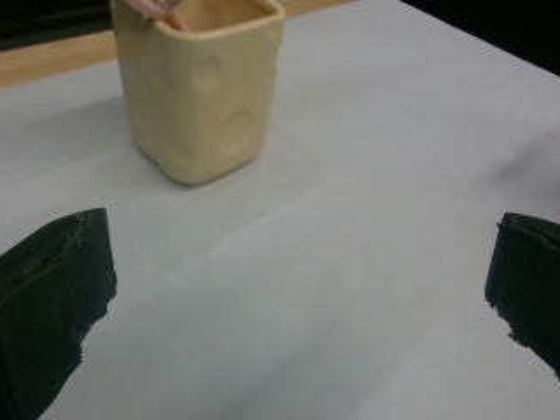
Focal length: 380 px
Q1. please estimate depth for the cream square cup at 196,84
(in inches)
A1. It's about 8.0 inches away.

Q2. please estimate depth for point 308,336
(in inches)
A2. It's about 8.2 inches away.

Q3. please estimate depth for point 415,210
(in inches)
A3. It's about 11.4 inches away.

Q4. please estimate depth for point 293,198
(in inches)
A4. It's about 10.9 inches away.

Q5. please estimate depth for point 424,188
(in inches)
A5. It's about 12.1 inches away.

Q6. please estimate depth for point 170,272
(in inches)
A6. It's about 8.6 inches away.

